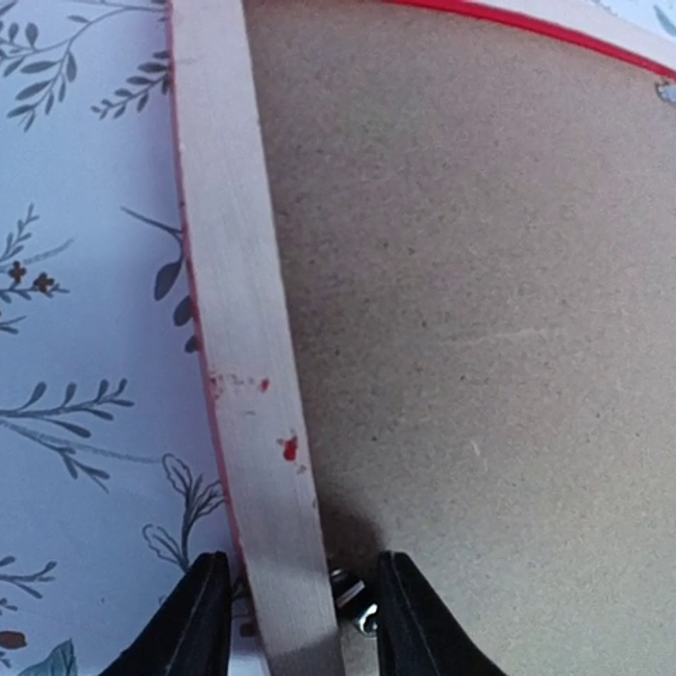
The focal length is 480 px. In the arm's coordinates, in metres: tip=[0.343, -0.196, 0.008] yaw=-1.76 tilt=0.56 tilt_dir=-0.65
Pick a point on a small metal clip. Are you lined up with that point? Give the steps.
Small metal clip: at (354, 597)
Where the gripper would land: (303, 574)
Gap right in the image ~ 0.013 m
Gap up in the image ~ -0.011 m
Image right, in the arm's axes = (cos(yaw), sin(yaw)) = (cos(-1.76), sin(-1.76)) = (-0.188, -0.982)
Image up, in the arm's axes = (-sin(yaw), cos(yaw)) = (0.982, -0.188)
Move = gap right * image right + gap up * image up = 0.013 * (-0.188, -0.982) + (-0.011) * (0.982, -0.188) = (-0.013, -0.011) m
New position = tip + move = (0.343, -0.196) + (-0.013, -0.011) = (0.330, -0.207) m
Length of the move = sqrt((-0.013)**2 + (-0.011)**2) = 0.017 m
Lined up (within 0.02 m)? 0.017 < 0.02, so yes
